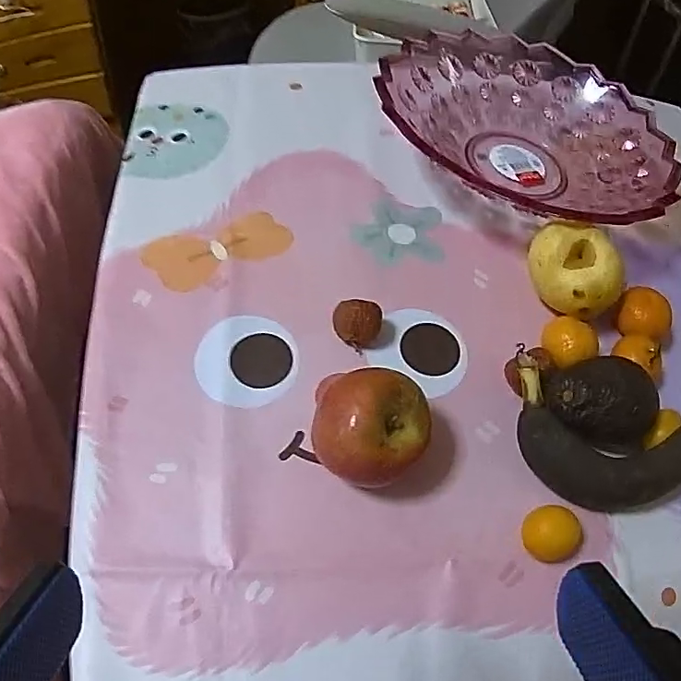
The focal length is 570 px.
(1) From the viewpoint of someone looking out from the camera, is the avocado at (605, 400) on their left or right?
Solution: Right
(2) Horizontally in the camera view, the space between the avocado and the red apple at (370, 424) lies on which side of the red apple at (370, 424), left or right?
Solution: Right
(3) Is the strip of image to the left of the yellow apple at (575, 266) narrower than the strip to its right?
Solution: No
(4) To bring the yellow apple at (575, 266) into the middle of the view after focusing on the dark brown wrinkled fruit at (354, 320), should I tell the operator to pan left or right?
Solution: Right
